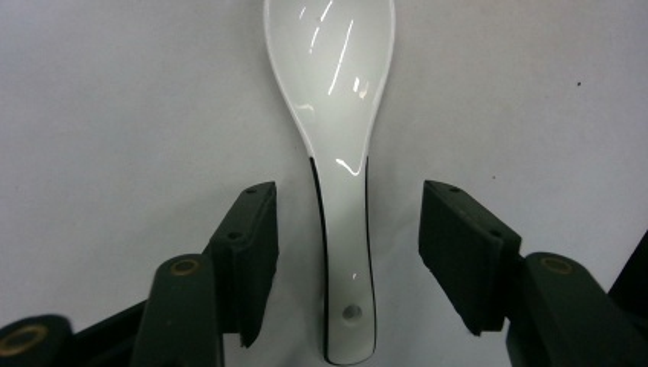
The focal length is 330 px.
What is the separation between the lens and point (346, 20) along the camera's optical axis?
12.2cm

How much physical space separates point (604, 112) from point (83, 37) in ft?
0.651

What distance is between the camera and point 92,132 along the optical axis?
107 mm

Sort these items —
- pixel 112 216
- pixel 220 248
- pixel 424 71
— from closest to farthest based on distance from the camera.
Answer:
pixel 220 248
pixel 112 216
pixel 424 71

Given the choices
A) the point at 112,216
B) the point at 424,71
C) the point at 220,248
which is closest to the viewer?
the point at 220,248

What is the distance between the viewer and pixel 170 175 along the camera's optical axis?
0.109 m

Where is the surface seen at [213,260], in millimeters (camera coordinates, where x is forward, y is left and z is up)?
(63, 21, -15)

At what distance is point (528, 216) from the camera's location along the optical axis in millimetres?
127

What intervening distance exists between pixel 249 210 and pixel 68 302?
7.2cm

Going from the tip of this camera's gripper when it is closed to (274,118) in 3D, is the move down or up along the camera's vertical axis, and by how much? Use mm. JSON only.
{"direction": "up", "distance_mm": 30}

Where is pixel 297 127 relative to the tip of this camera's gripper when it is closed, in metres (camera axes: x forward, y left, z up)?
(0.003, 0.019, 0.027)

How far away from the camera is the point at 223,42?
0.115 meters

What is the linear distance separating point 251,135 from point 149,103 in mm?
35

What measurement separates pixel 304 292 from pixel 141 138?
75 millimetres

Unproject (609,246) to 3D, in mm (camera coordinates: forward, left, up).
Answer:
(131, -114, -25)

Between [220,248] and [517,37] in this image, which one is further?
[517,37]

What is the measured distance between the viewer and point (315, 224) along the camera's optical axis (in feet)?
0.377

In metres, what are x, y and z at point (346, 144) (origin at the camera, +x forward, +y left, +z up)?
(0.119, -0.008, 0.014)

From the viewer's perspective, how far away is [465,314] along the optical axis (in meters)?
0.075

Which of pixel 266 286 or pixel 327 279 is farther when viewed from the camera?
pixel 327 279

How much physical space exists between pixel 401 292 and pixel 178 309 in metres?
0.085

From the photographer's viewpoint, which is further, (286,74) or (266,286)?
(286,74)

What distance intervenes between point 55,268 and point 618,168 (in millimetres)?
209

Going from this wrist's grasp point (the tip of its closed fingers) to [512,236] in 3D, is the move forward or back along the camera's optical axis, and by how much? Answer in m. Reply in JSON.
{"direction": "back", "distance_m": 0.047}

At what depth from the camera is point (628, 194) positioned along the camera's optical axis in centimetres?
13.5

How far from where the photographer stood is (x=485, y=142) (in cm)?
12.7

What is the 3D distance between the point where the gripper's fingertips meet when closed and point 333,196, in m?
0.007
